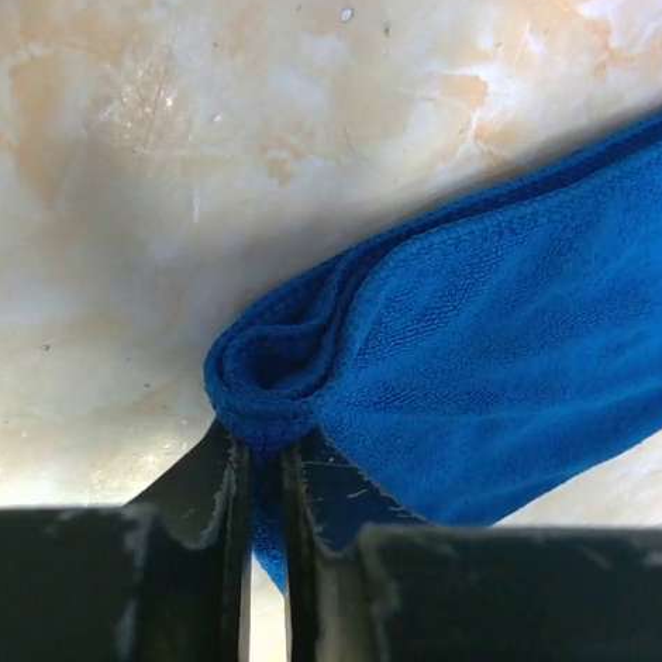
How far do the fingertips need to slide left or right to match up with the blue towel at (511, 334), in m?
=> 0.070 m to the right.
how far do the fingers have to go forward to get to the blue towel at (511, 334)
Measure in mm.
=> 29 mm.
